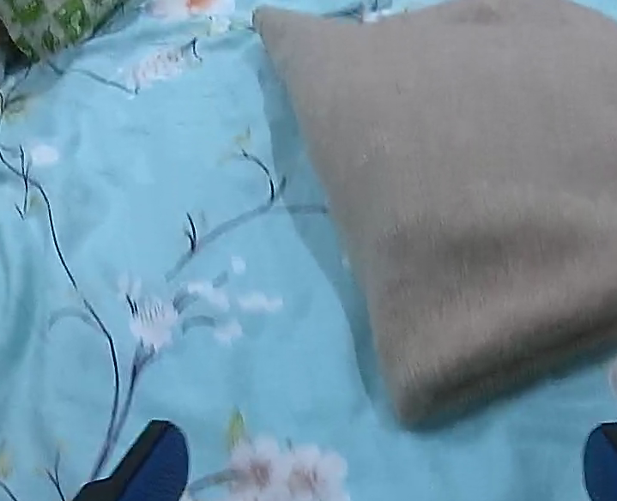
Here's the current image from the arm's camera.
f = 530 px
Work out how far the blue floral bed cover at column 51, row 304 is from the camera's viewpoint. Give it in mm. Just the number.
239
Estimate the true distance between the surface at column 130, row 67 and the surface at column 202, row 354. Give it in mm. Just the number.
309
